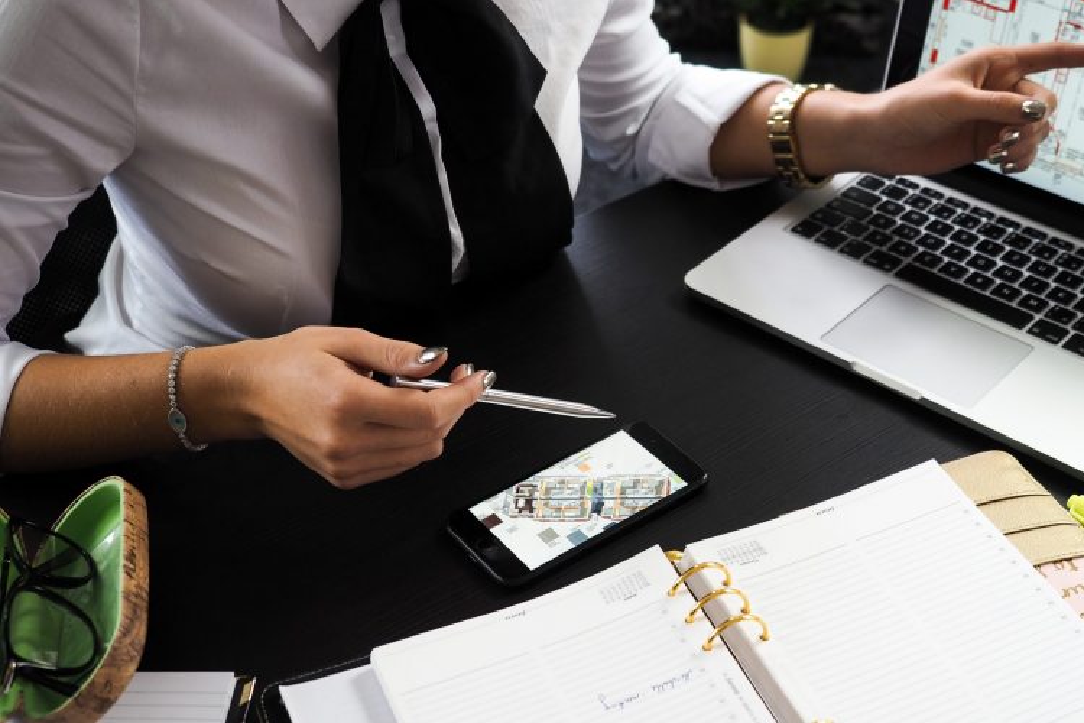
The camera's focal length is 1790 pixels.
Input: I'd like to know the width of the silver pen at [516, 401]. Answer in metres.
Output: 0.008 metres
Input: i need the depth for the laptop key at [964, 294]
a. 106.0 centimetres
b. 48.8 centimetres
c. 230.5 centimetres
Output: a
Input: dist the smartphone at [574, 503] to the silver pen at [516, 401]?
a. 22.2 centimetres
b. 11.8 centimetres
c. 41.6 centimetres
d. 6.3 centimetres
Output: d
